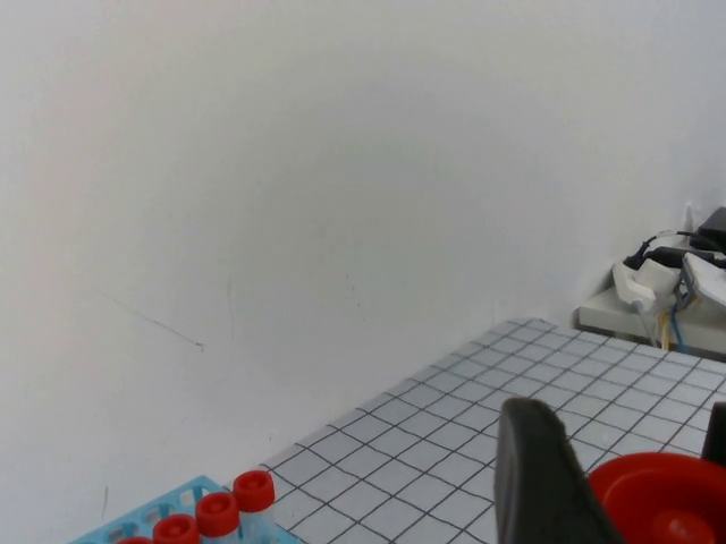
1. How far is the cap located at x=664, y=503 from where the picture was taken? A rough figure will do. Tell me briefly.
Approximately 11 cm.
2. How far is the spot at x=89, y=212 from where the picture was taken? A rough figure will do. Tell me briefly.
Approximately 52 cm.
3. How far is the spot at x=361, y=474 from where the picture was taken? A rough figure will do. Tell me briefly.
Approximately 67 cm.
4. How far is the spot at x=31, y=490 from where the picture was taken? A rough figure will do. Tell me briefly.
Approximately 53 cm.
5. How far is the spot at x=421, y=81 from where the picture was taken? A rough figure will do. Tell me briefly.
Approximately 77 cm.
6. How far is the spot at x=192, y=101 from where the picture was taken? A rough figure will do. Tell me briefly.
Approximately 56 cm.
